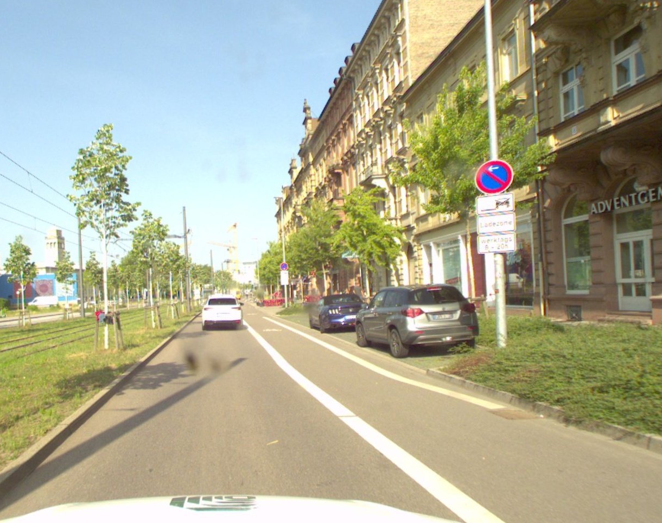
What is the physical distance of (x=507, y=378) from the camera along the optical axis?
8301 millimetres

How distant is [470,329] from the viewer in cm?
1226

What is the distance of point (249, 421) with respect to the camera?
245 inches

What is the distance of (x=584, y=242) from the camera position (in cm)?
2063

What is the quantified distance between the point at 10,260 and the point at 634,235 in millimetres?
31804

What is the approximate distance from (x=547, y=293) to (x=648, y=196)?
5310 mm

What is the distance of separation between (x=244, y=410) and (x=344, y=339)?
991cm

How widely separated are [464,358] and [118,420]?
610 cm

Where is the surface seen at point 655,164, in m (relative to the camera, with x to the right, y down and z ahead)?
(7.72, -2.32, 15.72)

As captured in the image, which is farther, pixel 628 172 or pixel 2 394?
pixel 628 172

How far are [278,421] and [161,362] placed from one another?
573 centimetres

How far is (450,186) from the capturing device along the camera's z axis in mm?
15084

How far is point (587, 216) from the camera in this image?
63.0 feet

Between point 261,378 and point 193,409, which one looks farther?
point 261,378

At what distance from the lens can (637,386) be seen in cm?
658

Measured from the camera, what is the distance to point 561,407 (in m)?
6.94

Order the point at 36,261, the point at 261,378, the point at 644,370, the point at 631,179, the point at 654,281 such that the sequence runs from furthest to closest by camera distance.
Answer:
the point at 36,261 → the point at 631,179 → the point at 654,281 → the point at 261,378 → the point at 644,370

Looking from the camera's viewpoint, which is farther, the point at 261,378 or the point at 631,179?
the point at 631,179

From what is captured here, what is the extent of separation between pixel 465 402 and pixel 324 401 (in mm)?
1927

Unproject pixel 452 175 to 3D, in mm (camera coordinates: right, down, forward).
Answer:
(3026, -2263, 15685)

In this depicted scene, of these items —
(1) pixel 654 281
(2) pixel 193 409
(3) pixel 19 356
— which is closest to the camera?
(2) pixel 193 409

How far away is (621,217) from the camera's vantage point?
1803 cm

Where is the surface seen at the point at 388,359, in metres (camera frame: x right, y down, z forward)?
(1.11, 2.17, 12.17)
